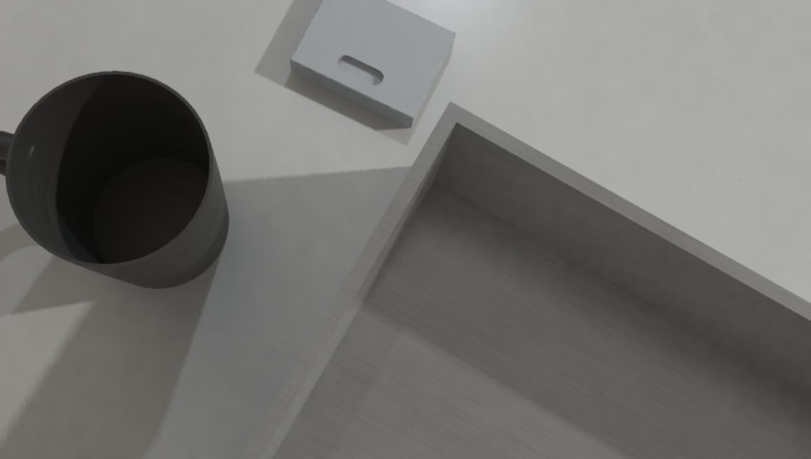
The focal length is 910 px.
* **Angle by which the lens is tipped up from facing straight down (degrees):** 12 degrees
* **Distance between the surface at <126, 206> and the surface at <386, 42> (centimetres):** 13.7 cm
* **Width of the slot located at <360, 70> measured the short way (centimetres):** 0.8 cm
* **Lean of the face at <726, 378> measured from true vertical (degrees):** 90 degrees
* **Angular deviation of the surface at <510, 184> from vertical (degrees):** 0 degrees
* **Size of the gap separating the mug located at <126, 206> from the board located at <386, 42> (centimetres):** 6.0 cm
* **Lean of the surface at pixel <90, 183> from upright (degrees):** 4 degrees
